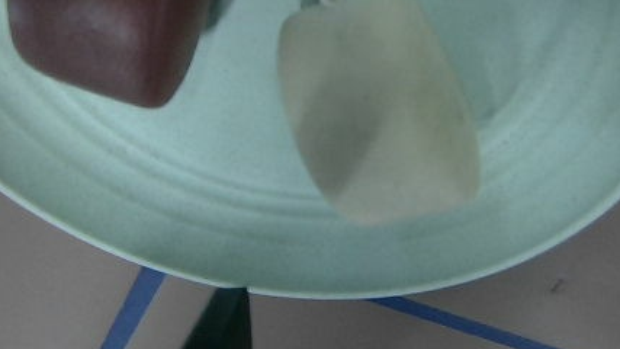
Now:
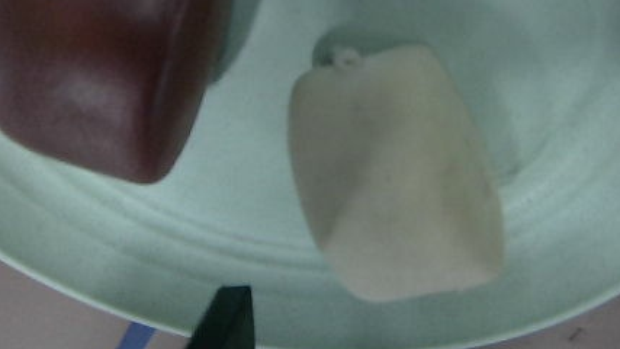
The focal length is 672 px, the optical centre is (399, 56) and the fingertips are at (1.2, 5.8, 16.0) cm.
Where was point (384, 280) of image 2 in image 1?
[365, 196]
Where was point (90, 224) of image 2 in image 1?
[97, 171]
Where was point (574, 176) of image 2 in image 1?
[544, 116]
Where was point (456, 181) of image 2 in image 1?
[429, 98]
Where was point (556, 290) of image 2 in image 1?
[531, 225]
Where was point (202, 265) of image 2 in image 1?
[202, 213]
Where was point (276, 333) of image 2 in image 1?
[273, 277]
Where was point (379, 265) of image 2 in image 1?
[360, 176]
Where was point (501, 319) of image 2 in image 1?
[481, 256]
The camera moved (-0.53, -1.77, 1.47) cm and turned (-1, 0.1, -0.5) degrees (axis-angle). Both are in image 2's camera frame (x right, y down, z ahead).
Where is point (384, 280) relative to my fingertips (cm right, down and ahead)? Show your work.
In image 1: (365, 196)
Lens distortion: small
Corrected for the turn = (365, 196) rotated by (1, -0.1, 0.5) degrees = (363, 184)
Disparity in y = 184 - 280 = -96 px
Pixels from centre = 184 - 56 = 128 px
Depth = (focal length × move down - pixels from centre × move ahead) / disparity = (672 × (-1.77) - 128 × 1.47) / (-96) = (-1189.44 - 188.16) / (-96) = -1377.6 / (-96) = 14.3 cm
Right of the camera = (x - centre x) × depth / focal length = (384 - 399) × 14.3 / 672 = -0.3 cm
Down from the camera = (y - centre y) × depth / focal length = (280 - 56) × 14.3 / 672 = 4.8 cm
Offset = (right, down, depth) - fingertips = (-0.3, 4.8, 14.3) - (1.2, 5.8, 16.0) = (-1.5, -1.0, -1.7) cm
Between the fingers? maybe
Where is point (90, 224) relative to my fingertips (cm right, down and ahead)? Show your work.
In image 1: (97, 171)
Lens distortion: small
Corrected for the turn = (97, 171) rotated by (1, -0.1, 0.5) degrees = (95, 156)
Disparity in y = 156 - 224 = -68 px
Pixels from centre = 156 - 56 = 100 px
Depth = (focal length × move down - pixels from centre × move ahead) / disparity = (672 × (-1.77) - 100 × 1.47) / (-68) = (-1189.44 - 147) / (-68) = -1336.44 / (-68) = 19.7 cm
Right of the camera = (x - centre x) × depth / focal length = (90 - 399) × 19.7 / 672 = -9.1 cm
Down from the camera = (y - centre y) × depth / focal length = (224 - 56) × 19.7 / 672 = 4.9 cm
Offset = (right, down, depth) - fingertips = (-9.1, 4.9, 19.7) - (1.2, 5.8, 16.0) = (-10.3, -0.9, 3.7) cm
Between the fingers? no
